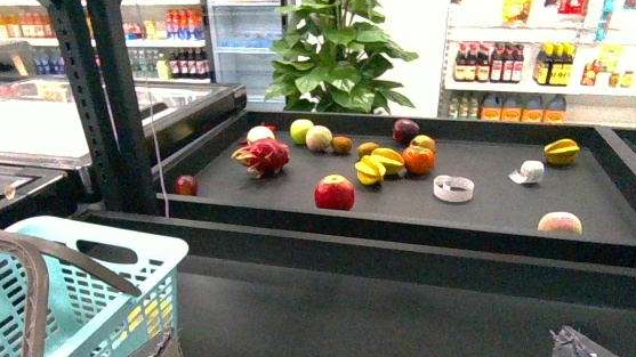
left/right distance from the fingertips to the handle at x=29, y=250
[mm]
Estimate: 260 mm to the left.
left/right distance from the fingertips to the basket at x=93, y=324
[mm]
Estimate: 245 mm to the left.
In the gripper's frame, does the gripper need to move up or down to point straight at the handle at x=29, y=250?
It's down.
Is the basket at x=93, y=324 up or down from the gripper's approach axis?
Move down.
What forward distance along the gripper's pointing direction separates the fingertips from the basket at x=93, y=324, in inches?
11.2 in.
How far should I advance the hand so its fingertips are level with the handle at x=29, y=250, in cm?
25.4 cm.
